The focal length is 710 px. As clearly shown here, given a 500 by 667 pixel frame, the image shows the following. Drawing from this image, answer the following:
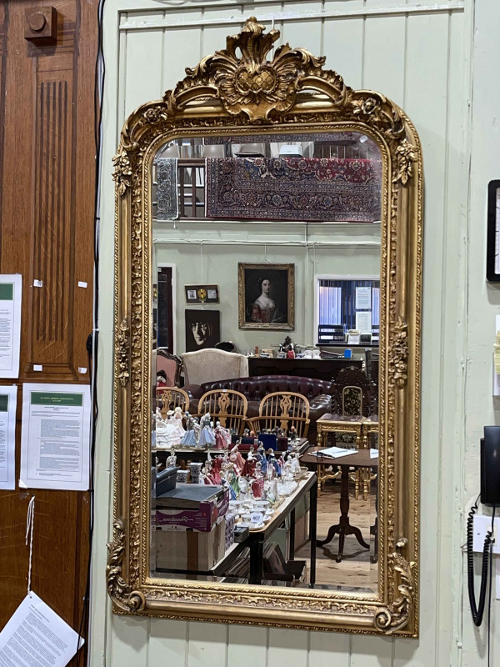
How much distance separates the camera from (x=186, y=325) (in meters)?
2.01

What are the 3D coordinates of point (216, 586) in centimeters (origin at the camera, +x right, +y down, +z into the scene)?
(-10, 71, 200)

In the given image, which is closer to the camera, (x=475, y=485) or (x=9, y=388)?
(x=475, y=485)

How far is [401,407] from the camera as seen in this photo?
1.90m

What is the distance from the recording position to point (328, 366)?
77.0 inches

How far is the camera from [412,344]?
190cm

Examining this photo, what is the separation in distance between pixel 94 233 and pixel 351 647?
1.38 meters

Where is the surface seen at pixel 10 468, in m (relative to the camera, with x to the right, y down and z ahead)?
(-0.73, 0.41, 2.18)

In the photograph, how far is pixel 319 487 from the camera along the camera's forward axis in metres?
1.95

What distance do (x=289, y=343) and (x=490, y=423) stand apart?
565 mm

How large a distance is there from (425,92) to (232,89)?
52 centimetres

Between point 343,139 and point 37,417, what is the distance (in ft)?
3.97

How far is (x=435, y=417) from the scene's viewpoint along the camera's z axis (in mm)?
1914

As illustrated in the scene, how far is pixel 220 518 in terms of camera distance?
2010mm

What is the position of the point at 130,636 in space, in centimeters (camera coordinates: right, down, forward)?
(-35, 89, 208)

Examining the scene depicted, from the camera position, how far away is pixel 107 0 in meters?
2.08

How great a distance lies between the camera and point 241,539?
1992 mm

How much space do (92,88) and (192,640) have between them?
5.36 ft

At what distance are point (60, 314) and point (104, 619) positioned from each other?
910 mm
